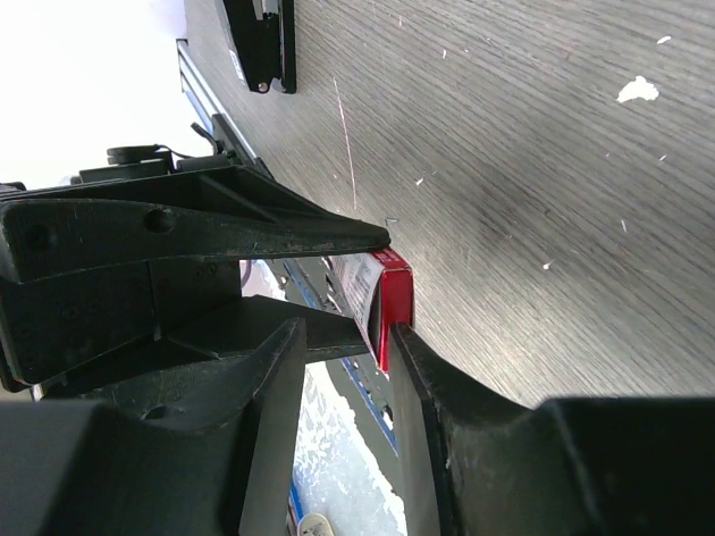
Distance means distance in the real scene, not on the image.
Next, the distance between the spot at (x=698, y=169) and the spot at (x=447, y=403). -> approx. 3.7 in
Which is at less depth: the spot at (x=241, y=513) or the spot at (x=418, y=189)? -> the spot at (x=241, y=513)
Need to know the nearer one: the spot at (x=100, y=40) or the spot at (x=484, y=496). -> the spot at (x=484, y=496)
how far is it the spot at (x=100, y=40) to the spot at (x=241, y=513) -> approx. 27.5 in
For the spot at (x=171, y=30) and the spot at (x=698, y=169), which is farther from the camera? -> the spot at (x=171, y=30)
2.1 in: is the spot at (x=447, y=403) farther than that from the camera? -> yes
